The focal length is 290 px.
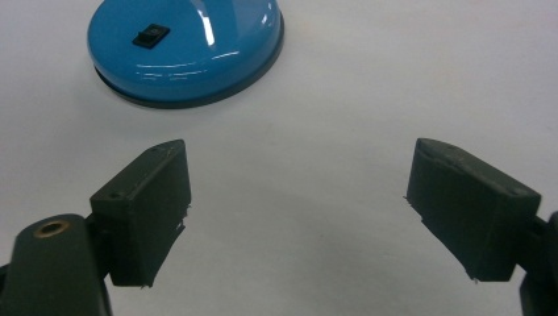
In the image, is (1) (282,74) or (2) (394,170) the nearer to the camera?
(2) (394,170)

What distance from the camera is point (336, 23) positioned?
0.23 metres

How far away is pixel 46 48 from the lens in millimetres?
223

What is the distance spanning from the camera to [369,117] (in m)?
0.18

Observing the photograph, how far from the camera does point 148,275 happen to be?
0.07 meters

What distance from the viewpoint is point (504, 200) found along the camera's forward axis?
2.61 inches

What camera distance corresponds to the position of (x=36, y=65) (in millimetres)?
213

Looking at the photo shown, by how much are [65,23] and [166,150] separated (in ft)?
0.78

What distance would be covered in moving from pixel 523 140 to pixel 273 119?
0.15 meters

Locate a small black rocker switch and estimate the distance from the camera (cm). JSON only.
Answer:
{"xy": [150, 34], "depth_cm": 18.2}

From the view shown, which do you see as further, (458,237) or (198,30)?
(198,30)

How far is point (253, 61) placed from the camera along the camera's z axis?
18.6cm

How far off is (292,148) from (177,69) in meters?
0.09

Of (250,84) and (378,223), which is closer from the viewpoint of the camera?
(378,223)

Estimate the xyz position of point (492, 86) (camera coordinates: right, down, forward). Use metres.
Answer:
(0.142, -0.048, 0.187)

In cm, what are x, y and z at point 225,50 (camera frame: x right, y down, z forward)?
(-3.3, -6.8, 18.0)

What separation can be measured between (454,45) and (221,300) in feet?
0.75

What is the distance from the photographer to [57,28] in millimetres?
236
